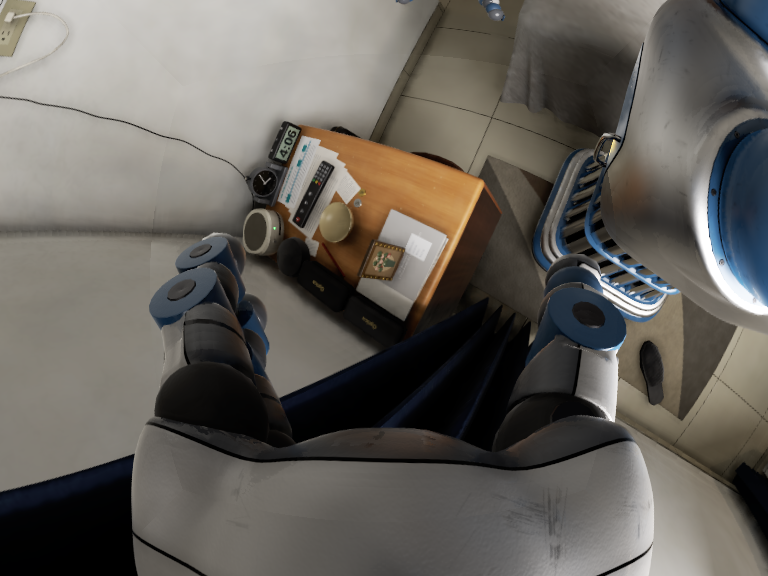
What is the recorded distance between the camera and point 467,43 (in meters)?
1.035

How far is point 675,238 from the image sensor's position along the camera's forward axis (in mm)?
172

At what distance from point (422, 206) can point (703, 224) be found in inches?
20.86

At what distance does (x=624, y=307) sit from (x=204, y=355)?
1.021 meters

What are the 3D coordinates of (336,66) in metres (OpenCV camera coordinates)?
(-0.174, -0.811, 0.873)

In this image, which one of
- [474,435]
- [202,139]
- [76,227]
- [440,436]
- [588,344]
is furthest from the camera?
[202,139]

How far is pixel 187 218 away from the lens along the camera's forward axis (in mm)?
753

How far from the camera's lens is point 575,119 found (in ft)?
2.521

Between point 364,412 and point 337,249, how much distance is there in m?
0.467

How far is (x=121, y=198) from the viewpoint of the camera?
0.543 m

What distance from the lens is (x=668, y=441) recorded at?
2.351 ft

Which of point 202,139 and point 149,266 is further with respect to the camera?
point 202,139

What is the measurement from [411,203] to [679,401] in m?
1.287

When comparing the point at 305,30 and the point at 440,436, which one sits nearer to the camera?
the point at 440,436

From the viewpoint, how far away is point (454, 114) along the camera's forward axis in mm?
1110

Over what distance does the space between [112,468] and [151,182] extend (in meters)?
0.800

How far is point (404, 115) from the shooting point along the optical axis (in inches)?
48.07

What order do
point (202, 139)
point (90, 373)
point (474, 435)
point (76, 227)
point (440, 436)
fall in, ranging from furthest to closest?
point (202, 139)
point (76, 227)
point (474, 435)
point (90, 373)
point (440, 436)

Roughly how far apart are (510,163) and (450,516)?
1223 mm

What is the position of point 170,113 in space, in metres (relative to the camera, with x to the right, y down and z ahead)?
(-0.557, -0.455, 0.542)

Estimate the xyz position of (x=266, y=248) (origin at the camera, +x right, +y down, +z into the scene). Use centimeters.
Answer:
(-32.6, -11.0, 77.8)

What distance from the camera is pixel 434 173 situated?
600 millimetres
